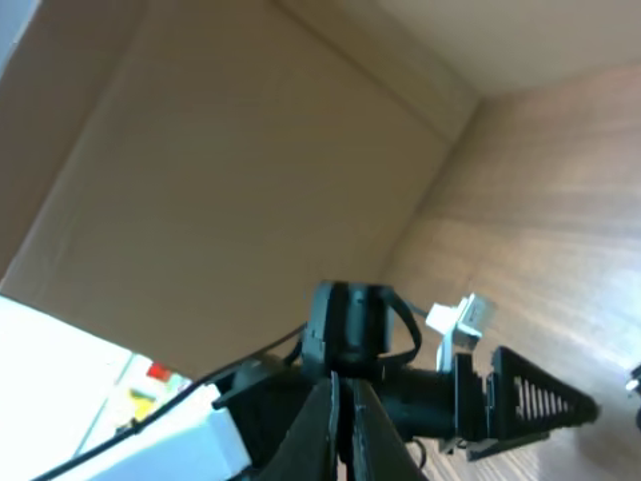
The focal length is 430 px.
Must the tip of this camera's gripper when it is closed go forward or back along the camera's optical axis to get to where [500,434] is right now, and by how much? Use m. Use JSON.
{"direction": "forward", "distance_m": 0.193}

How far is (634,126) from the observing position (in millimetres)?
497

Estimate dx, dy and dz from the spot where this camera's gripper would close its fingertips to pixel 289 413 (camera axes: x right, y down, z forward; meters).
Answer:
(-0.027, 0.091, 0.221)

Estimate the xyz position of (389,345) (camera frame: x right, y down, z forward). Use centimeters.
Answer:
(5.8, 8.8, 36.2)

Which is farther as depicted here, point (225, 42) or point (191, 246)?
point (191, 246)

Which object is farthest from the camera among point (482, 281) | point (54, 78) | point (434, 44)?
point (434, 44)

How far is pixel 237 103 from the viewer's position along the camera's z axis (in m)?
0.747

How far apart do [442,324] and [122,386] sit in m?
2.306

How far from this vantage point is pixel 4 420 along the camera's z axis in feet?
7.352

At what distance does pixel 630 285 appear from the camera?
1.363 ft

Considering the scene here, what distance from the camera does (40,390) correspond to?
2244mm

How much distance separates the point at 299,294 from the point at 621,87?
61.7 centimetres

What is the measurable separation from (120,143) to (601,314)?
2.359 feet

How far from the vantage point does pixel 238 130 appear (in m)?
0.757

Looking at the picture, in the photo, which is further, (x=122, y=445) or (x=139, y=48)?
(x=139, y=48)

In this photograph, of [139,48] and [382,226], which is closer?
[139,48]

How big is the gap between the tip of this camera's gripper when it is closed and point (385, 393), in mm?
264

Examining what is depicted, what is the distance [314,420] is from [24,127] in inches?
31.07

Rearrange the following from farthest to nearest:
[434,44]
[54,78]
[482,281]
[434,44]
[54,78]
[482,281]

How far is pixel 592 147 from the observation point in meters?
0.540

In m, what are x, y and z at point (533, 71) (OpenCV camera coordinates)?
(0.351, -0.278, 0.689)

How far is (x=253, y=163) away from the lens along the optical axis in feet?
2.547

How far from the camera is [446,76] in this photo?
819 millimetres

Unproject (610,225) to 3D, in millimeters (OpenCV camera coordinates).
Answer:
(327, -17, 466)

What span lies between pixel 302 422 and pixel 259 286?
76.7 cm

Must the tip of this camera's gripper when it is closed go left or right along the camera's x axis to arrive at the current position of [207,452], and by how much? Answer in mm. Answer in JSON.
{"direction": "left", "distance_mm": 81}

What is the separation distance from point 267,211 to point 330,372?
1.626 feet
